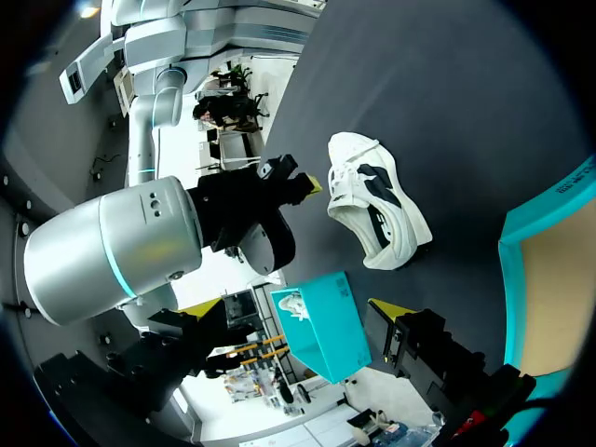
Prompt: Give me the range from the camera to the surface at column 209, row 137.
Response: 329cm.

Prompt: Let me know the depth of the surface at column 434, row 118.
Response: 21cm.

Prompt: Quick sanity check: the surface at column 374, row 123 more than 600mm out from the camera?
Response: No.

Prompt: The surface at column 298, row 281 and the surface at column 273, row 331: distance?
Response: 262cm.

